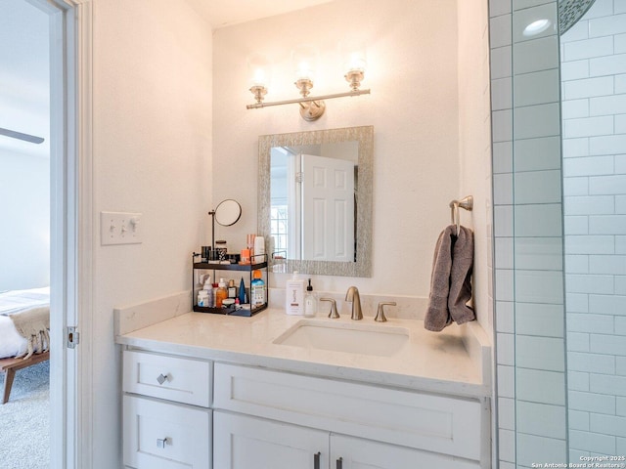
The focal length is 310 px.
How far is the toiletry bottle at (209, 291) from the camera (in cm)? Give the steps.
Opposite edges: (208, 275), (208, 307)
Actual span ~ 15.4 cm
Apparent span = 307 - 275 = 32 px
Depth = focal length * actual span / apparent span = 310 * 15.4 / 32 = 149.2 cm
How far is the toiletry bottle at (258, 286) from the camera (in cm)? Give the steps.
Opposite edges: (258, 269), (258, 307)
Actual span ~ 18.0 cm
Apparent span = 307 - 269 = 38 px
Depth = focal length * actual span / apparent span = 310 * 18.0 / 38 = 146.8 cm
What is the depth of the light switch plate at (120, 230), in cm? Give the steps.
Opposite edges: (100, 228), (141, 228)
Actual span ~ 14.8 cm
Apparent span = 141 - 100 = 41 px
Depth = focal length * actual span / apparent span = 310 * 14.8 / 41 = 111.9 cm
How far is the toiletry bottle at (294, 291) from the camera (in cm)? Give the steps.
Opposite edges: (295, 271), (295, 315)
Actual span ~ 19.8 cm
Apparent span = 315 - 271 = 44 px
Depth = focal length * actual span / apparent span = 310 * 19.8 / 44 = 139.5 cm
